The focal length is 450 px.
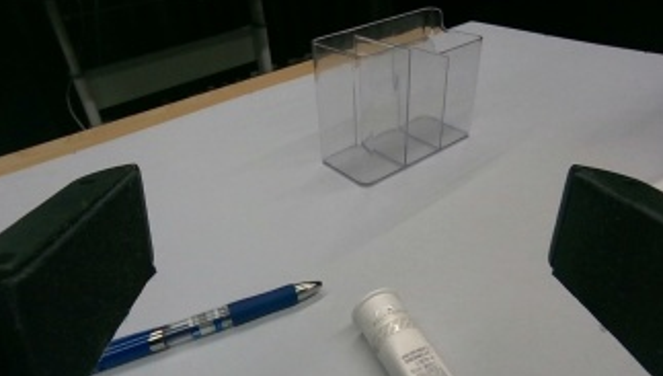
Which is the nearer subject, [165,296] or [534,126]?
[165,296]

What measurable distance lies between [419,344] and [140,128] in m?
0.428

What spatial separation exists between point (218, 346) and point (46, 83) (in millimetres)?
1746

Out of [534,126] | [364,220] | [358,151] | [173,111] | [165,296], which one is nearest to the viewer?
[165,296]

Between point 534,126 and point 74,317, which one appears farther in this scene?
point 534,126

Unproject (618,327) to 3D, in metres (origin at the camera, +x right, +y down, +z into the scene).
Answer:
(0.052, 0.025, 0.080)

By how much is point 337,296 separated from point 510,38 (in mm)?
526

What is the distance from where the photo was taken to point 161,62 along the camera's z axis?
1724 millimetres

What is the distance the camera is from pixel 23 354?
0.059 metres

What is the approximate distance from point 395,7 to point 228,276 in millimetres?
1527

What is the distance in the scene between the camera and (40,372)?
0.199ft

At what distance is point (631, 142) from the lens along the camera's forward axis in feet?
1.238

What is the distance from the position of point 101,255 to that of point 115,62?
1.844 m

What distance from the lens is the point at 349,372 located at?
215mm

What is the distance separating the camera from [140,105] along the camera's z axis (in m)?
1.924

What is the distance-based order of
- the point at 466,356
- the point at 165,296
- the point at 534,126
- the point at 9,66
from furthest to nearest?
the point at 9,66
the point at 534,126
the point at 165,296
the point at 466,356

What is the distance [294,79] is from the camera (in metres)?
0.559

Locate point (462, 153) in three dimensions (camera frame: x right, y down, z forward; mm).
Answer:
(111, -30, 384)

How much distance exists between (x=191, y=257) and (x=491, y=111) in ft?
1.037

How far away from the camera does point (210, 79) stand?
2.109m

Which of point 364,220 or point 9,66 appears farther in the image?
point 9,66

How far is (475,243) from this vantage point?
11.31 inches

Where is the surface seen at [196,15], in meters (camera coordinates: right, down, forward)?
(-0.647, -0.821, 2.131)
